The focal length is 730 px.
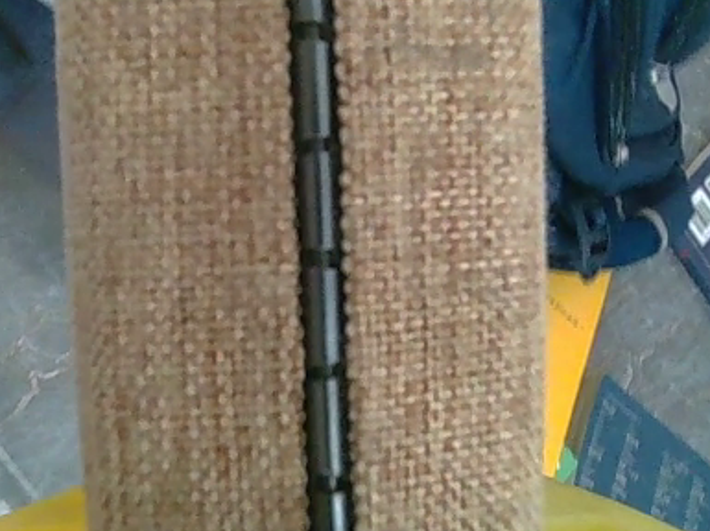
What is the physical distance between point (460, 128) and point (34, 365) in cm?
28.2

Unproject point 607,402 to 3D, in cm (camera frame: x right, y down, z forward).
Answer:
(14.4, 7.8, 43.3)

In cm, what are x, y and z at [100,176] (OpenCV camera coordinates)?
(-1.9, -0.7, 5.3)

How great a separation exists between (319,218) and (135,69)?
0.70 inches

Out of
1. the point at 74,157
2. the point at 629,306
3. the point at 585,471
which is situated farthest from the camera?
the point at 629,306

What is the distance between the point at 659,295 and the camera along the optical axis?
0.50 meters

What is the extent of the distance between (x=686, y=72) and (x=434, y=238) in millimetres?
602

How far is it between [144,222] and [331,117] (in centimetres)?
1.6

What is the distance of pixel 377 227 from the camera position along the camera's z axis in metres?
0.06

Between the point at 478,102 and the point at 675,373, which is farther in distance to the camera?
the point at 675,373

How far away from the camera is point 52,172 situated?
1.030 feet

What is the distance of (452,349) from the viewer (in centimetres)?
5.7

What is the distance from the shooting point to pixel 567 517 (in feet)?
0.25

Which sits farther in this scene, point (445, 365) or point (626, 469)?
point (626, 469)

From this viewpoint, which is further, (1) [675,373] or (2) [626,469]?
(1) [675,373]

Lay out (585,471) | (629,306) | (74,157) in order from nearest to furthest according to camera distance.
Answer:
(74,157)
(585,471)
(629,306)

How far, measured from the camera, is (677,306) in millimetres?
508

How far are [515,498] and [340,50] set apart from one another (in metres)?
0.04

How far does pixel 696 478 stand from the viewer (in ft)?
1.52

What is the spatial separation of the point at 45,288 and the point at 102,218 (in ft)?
0.90

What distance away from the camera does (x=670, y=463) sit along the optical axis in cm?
45.3

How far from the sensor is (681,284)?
51.5cm

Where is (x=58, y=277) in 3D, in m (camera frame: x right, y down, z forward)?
(-0.129, 0.005, 0.306)
